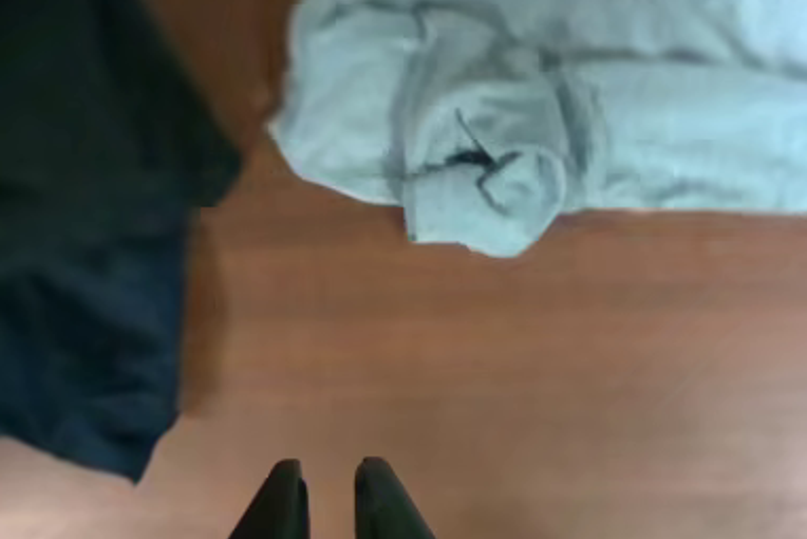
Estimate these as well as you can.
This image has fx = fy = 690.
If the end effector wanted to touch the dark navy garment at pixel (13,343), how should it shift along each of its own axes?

left: 7.7 inches, then down: 6.2 inches, then forward: 10.7 inches

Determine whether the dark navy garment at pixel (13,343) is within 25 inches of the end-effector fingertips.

yes

